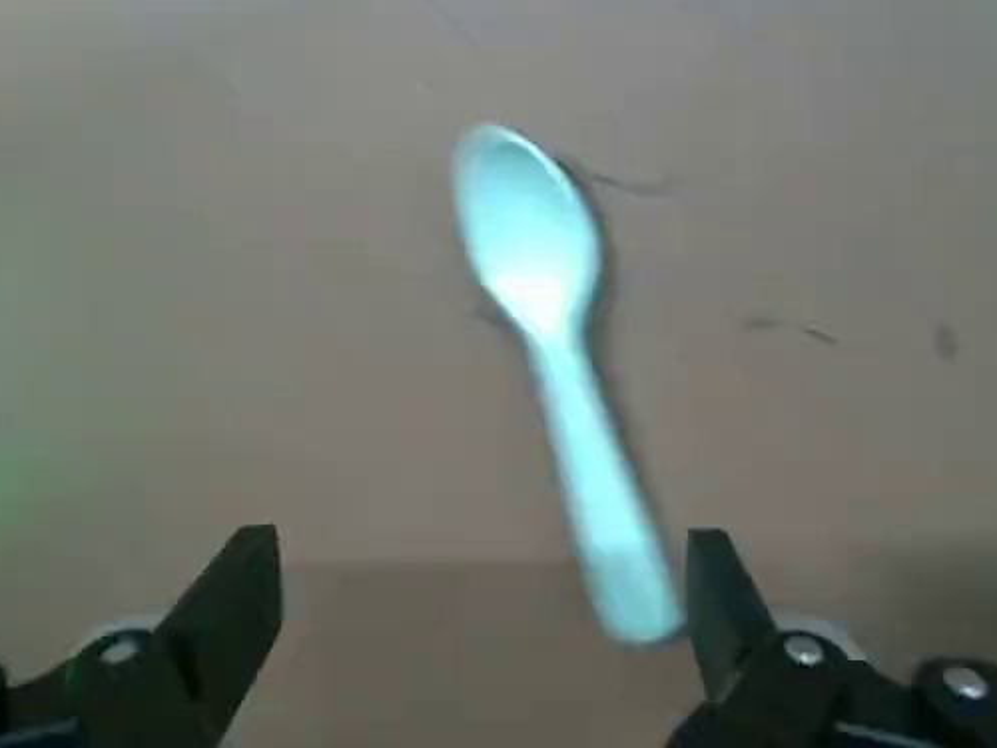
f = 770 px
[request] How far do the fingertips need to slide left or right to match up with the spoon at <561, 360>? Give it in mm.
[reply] 17 millimetres right
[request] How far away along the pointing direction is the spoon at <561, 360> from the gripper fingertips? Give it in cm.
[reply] roughly 6.3 centimetres
